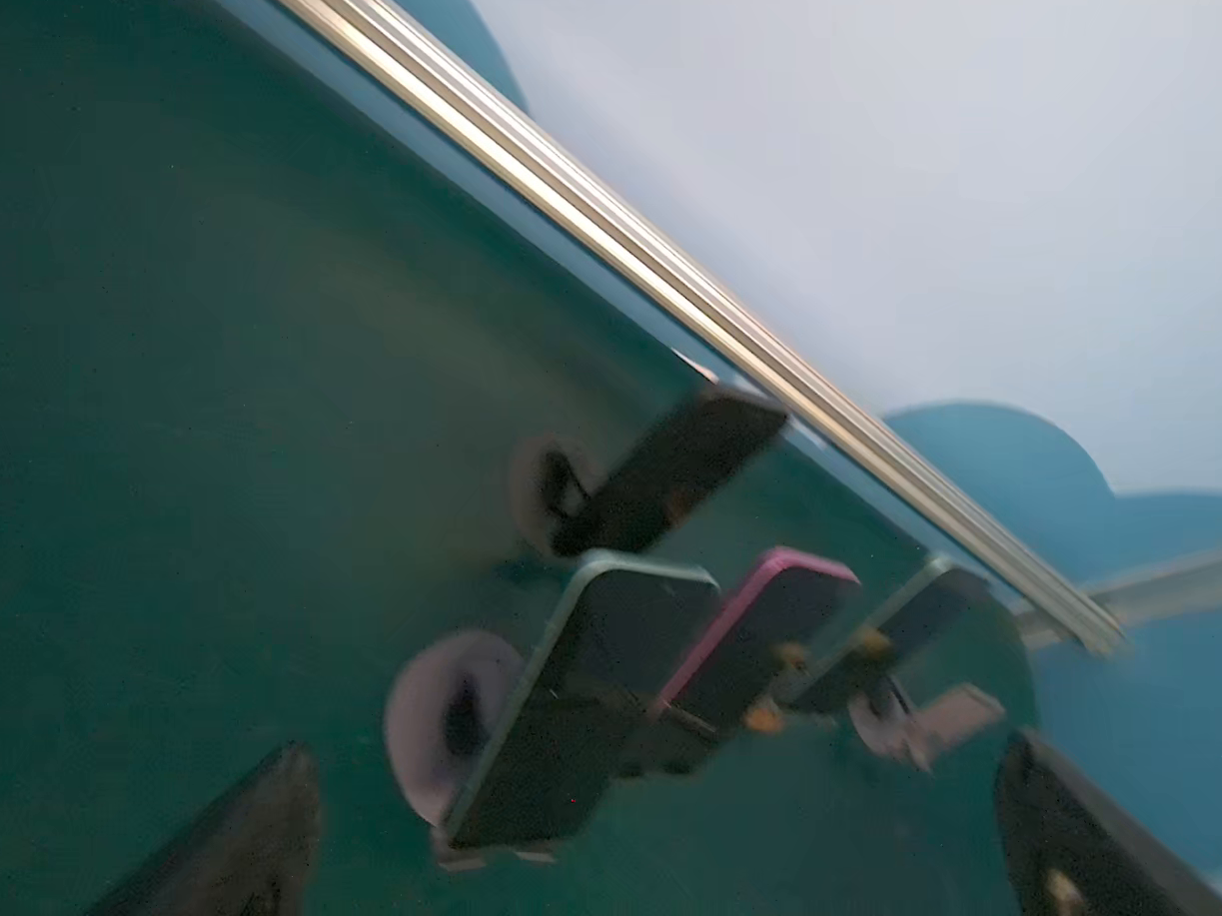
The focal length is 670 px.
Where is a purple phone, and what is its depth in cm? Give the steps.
Pixel: (794, 588)
Endpoints: (639, 773), (820, 558)
Size in the image = √((820 - 639)² + (773 - 558)²) = 281 px
True size ≈ 13.7 cm
Depth = focal length × true size / size in the image = 670 × 13.7 / 281 = 32.7 cm
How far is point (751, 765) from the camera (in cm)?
45.1
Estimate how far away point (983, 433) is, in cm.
62.9
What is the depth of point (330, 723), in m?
0.299
